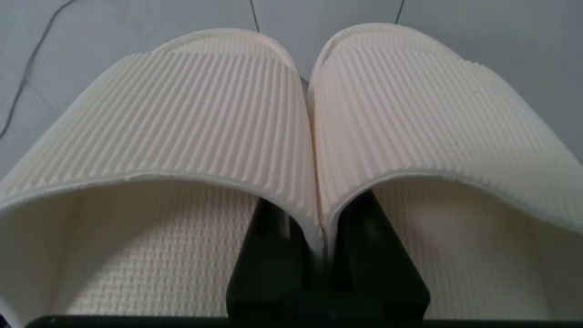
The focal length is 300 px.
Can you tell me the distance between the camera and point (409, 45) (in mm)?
152

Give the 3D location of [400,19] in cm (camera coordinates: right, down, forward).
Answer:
(12.5, -15.8, 32.4)

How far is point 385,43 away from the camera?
153mm

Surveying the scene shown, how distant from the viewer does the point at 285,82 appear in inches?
4.84

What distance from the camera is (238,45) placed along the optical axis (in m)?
0.160

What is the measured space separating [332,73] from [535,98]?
0.255 metres

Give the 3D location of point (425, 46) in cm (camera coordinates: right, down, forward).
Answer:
(7.2, -6.1, 15.3)

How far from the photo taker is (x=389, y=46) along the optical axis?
0.492 ft

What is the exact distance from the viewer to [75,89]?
2.708 feet

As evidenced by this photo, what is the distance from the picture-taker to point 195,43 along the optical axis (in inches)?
6.29

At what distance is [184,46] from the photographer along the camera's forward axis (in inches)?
6.22

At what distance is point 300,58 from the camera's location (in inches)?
21.17

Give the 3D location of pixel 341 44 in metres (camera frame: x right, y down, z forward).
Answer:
(0.029, -0.064, 0.159)
